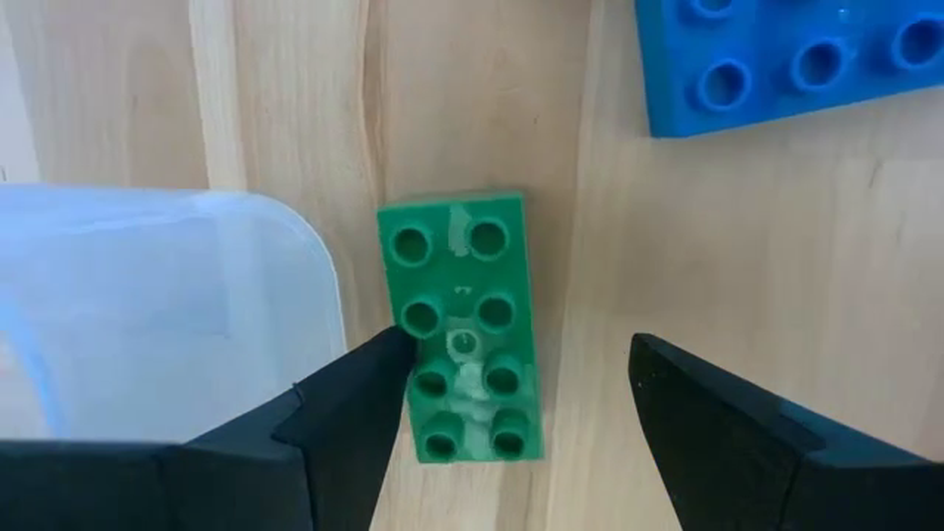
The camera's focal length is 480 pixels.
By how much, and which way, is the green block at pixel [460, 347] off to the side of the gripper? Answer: left: 1.4 cm
